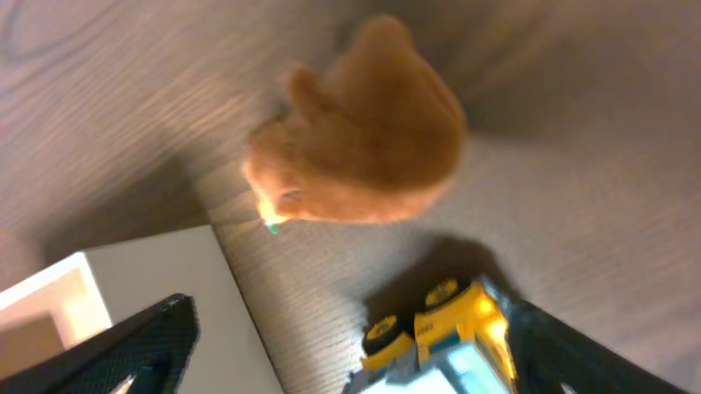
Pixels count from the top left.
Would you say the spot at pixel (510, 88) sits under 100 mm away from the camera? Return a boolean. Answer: false
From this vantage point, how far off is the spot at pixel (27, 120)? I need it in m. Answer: approx. 0.309 m
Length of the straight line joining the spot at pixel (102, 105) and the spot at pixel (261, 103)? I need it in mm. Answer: approx. 144 mm
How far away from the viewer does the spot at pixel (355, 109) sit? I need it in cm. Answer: approx. 15.5 cm
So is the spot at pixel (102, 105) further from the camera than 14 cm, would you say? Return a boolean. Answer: true
